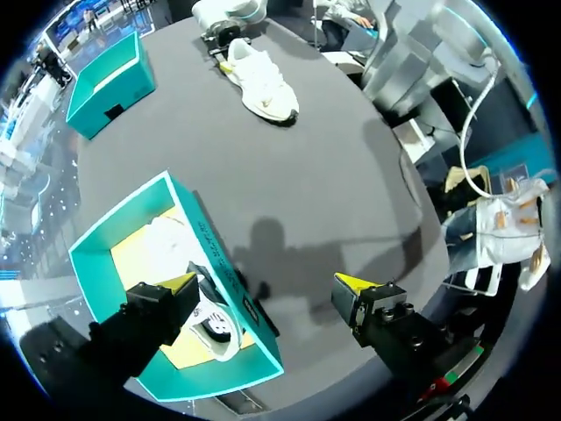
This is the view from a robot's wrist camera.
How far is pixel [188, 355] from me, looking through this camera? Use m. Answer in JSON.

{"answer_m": 0.31}

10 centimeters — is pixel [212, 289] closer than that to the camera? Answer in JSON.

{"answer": false}

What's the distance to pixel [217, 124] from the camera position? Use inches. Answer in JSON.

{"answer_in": 16}

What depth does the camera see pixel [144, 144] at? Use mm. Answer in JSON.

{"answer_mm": 383}

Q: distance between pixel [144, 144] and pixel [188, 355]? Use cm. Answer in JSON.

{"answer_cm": 55}

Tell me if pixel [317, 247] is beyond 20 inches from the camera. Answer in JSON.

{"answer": false}

